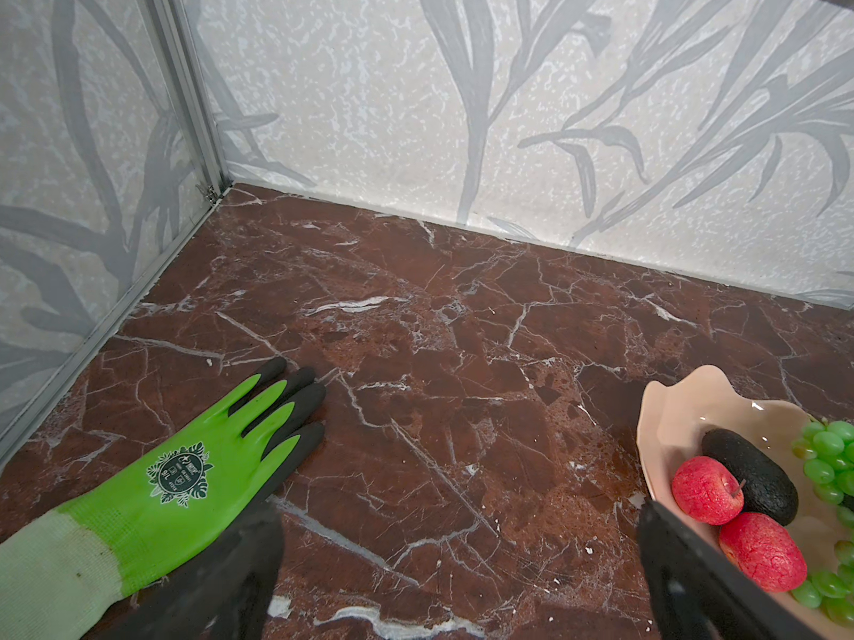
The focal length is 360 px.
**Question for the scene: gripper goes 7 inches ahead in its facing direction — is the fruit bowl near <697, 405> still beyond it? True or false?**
true

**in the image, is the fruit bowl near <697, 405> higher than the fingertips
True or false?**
True.

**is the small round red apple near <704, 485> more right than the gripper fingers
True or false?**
true

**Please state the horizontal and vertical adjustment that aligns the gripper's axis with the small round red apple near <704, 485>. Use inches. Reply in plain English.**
The sideways and vertical offset from the gripper's axis to the small round red apple near <704, 485> is 9.1 inches right and 7.6 inches down.

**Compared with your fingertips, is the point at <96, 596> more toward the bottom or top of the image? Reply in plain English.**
The point at <96, 596> is nearer the bottom of the image than the fingertips.

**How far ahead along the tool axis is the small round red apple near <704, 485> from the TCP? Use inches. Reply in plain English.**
The remaining forward travel before the fingers are even with the small round red apple near <704, 485> is 6.7 inches.

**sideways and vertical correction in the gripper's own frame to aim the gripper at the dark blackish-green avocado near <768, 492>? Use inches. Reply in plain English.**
The sideways and vertical offset from the gripper's axis to the dark blackish-green avocado near <768, 492> is 11.6 inches right and 7.9 inches down.

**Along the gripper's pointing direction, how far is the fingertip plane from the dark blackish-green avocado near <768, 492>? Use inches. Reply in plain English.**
The dark blackish-green avocado near <768, 492> lies ahead of the gripper tips, along the gripper axis, by 6.7 inches.

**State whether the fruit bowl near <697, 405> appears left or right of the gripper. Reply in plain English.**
In the photo, the fruit bowl near <697, 405> is found to the right of the gripper.

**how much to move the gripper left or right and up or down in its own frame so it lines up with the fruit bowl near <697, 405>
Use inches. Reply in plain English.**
To line the gripper up with the fruit bowl near <697, 405> in its own frame, it should move 10.8 inches right and 7.0 inches down.

